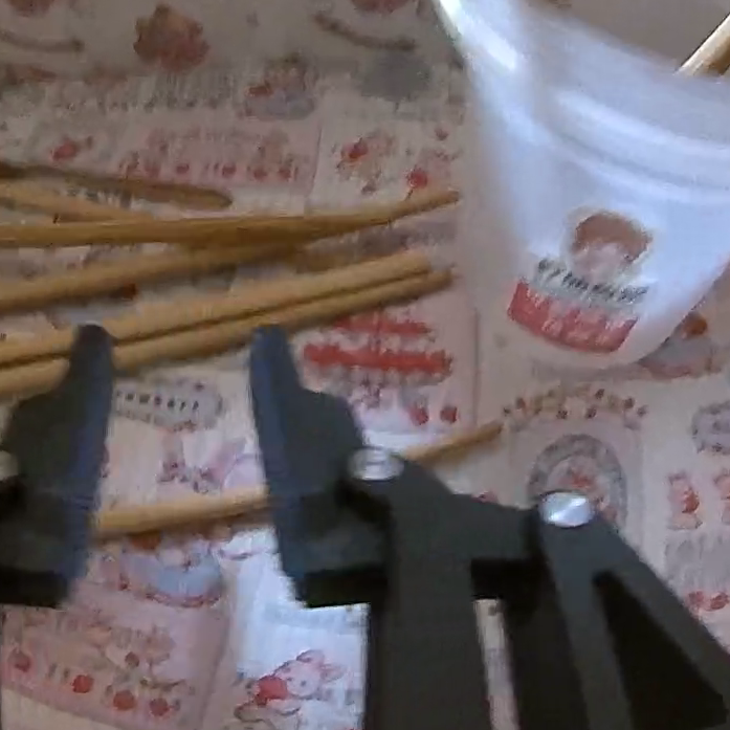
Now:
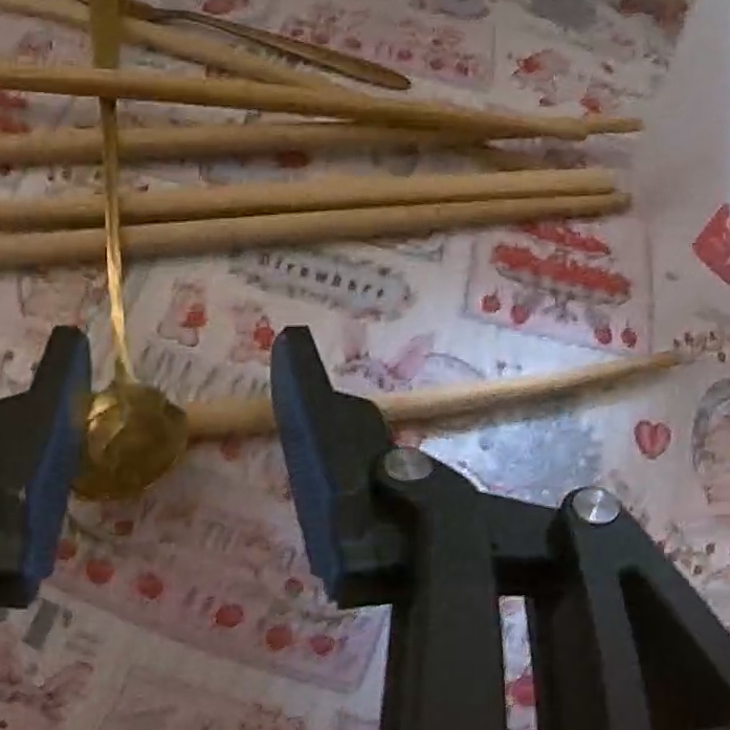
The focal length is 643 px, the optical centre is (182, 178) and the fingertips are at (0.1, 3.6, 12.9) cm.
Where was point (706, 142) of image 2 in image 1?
[493, 221]
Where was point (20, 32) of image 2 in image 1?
out of view
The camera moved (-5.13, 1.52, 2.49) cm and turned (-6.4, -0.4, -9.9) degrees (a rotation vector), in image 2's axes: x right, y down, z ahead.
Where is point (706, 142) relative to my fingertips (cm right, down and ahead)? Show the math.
In image 1: (493, 221)
Lens distortion: too large to triangulate
Depth by eye ≈ 11.3 cm
Right of the camera ≈ 12.3 cm
Down from the camera ≈ -0.8 cm
Offset = (right, down, depth) − fingertips = (12.3, -0.8, 11.3) − (0.1, 3.6, 12.9) = (12.2, -4.4, -1.6) cm
Would closing now pinch that exact spot? no
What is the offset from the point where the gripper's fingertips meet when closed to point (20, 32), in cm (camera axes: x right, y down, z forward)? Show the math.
In image 1: out of view, so can't triangulate
Depth by eye ≈ 22.3 cm
Right of the camera ≈ -5.9 cm
Down from the camera ≈ -5.3 cm
Offset = (right, down, depth) − fingertips = (-5.9, -5.3, 22.3) − (0.1, 3.6, 12.9) = (-6.0, -8.9, 9.4) cm
Would closing now pinch that exact spot? no
